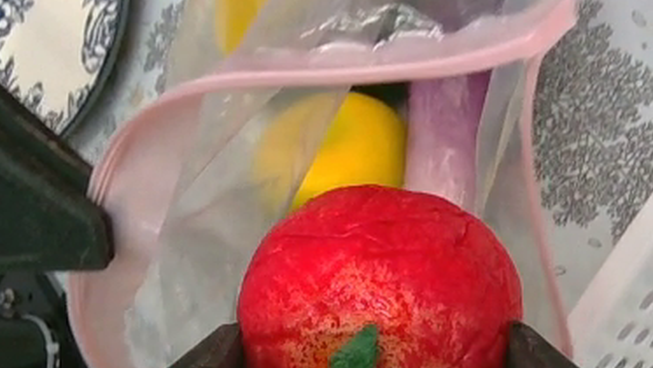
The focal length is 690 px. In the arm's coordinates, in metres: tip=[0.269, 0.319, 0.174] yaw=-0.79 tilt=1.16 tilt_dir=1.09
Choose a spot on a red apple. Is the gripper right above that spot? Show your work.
Red apple: pixel (380, 298)
Where the gripper would land: (377, 343)
Offset right in the image ≈ 0.015 m
Offset up in the image ≈ 0.006 m
Image right, in the arm's axes = (cos(yaw), sin(yaw)) = (cos(-0.79), sin(-0.79)) = (0.704, -0.710)
Image up, in the arm's axes = (-sin(yaw), cos(yaw)) = (0.710, 0.704)
Move = offset right * image right + offset up * image up = 0.015 * (0.704, -0.710) + 0.006 * (0.710, 0.704) = (0.015, -0.006) m
Target = tip + move = (0.269, 0.319) + (0.015, -0.006) = (0.284, 0.313) m
Length of the move = sqrt(0.015^2 + (-0.006)^2) = 0.016 m
Lined up (within 0.02 m)? 0.016 < 0.02, so yes
